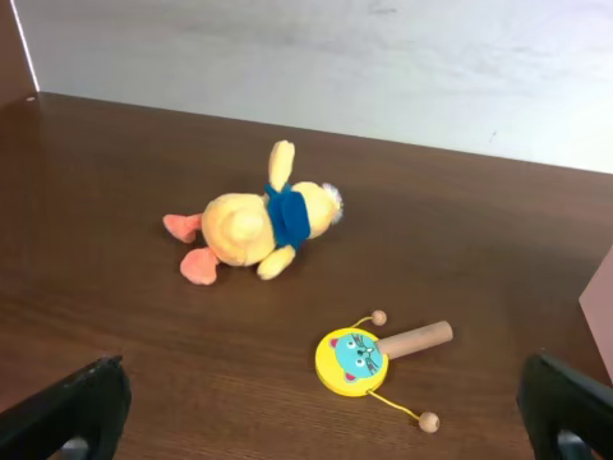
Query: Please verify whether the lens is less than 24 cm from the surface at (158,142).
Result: No
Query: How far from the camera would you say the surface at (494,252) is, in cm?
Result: 40.3 cm
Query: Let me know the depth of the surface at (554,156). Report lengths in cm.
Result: 56.8 cm
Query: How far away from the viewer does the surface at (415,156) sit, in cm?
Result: 57.1 cm
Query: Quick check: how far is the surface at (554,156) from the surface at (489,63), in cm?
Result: 16.8 cm
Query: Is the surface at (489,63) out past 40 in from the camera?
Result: No
